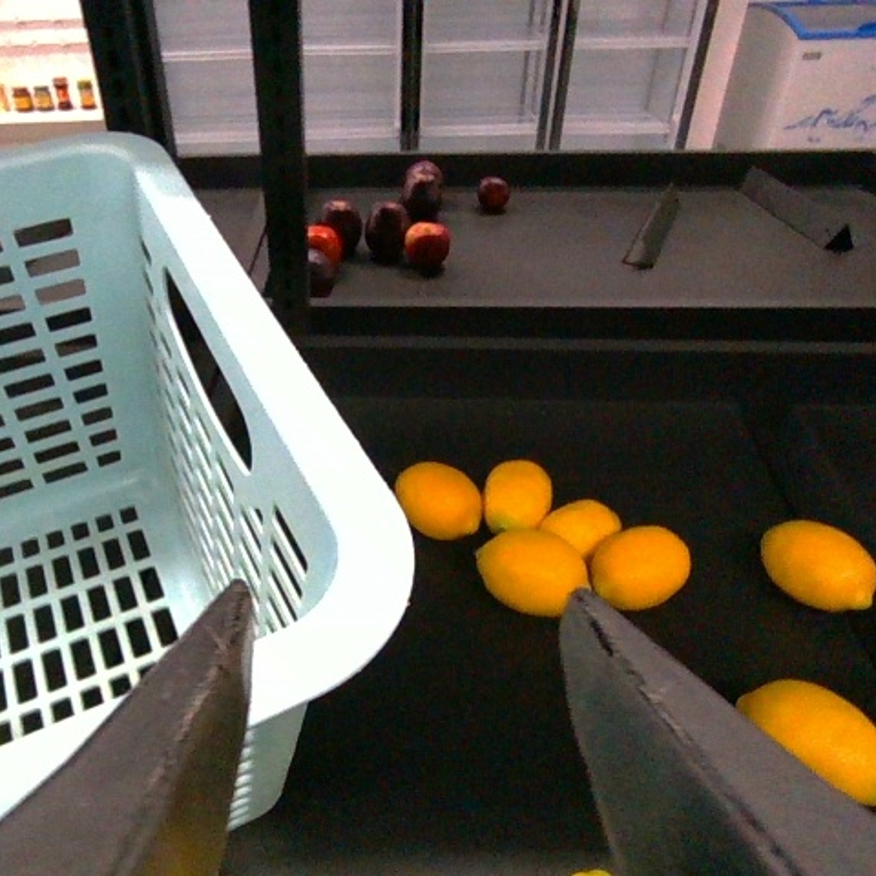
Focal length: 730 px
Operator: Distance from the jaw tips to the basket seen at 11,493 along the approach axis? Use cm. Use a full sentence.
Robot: The axial distance from the jaws to the basket seen at 11,493 is 25.7 cm.
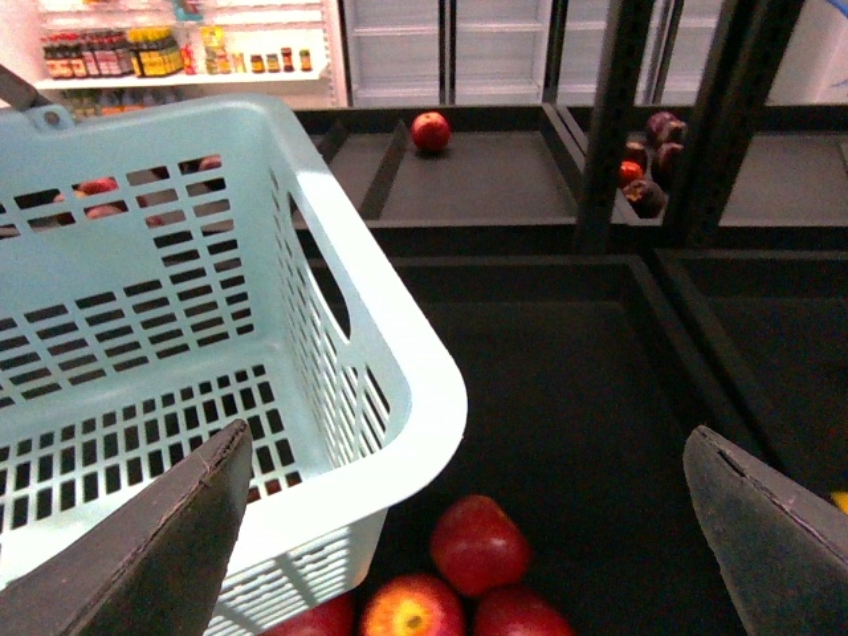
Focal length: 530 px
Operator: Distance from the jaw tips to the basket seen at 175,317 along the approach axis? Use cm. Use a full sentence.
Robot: The axial distance from the jaws to the basket seen at 175,317 is 26.2 cm.
